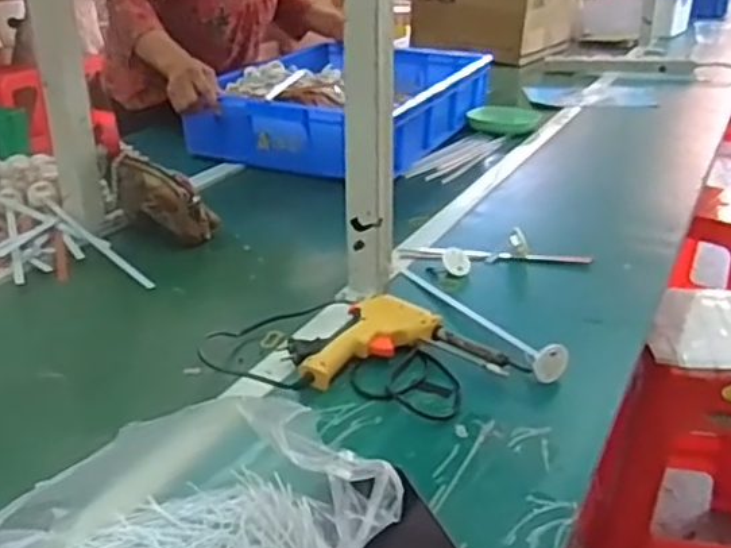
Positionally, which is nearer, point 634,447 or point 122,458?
point 122,458

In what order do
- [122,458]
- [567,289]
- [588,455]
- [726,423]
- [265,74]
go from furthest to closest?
[265,74] → [726,423] → [567,289] → [588,455] → [122,458]

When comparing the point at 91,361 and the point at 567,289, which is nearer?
the point at 91,361

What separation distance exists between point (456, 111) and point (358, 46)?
2.915ft

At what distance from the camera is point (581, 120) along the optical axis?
1.872m

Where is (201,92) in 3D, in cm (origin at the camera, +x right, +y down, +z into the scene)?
(-29.0, -32.1, 143.0)

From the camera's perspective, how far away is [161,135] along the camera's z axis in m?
1.920

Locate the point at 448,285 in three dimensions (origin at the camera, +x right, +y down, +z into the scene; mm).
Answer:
(105, 15, 1012)

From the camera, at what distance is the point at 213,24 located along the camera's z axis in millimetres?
1747

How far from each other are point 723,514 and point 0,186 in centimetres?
159.3

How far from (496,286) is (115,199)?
56.3 centimetres

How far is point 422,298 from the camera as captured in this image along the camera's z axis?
97.5cm

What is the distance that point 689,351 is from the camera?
1.408 meters

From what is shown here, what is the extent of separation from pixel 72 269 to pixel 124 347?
0.227 m

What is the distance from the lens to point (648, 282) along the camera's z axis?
1025 millimetres

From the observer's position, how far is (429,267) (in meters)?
1.036

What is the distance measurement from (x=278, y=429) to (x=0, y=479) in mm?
345

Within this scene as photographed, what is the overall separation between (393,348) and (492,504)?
22.5 centimetres

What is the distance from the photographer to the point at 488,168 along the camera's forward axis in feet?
5.028

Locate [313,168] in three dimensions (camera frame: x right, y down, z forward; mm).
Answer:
(-92, -187, 1423)

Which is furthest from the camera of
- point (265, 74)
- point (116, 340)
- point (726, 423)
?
point (265, 74)

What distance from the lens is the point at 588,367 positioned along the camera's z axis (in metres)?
0.828

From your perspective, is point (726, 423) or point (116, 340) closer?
point (116, 340)
